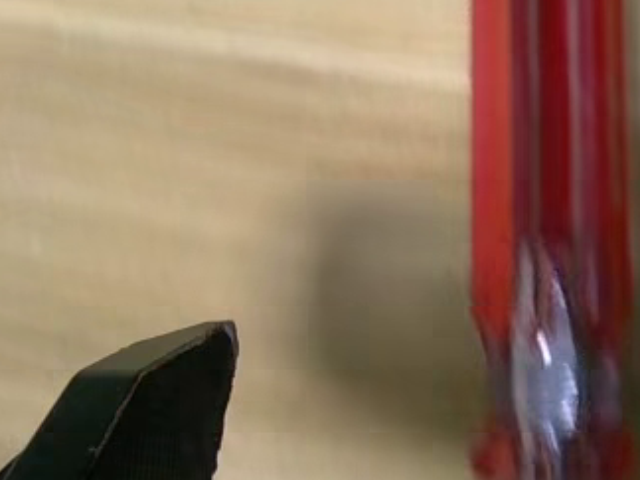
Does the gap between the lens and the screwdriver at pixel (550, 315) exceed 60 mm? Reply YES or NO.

YES

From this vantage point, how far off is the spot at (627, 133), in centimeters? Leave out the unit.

11.3

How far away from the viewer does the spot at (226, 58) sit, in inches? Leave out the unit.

5.3

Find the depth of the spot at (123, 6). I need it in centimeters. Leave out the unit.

14.0

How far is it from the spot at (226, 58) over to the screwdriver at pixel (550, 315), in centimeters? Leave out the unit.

6.8

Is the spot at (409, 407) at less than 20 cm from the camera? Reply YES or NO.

YES

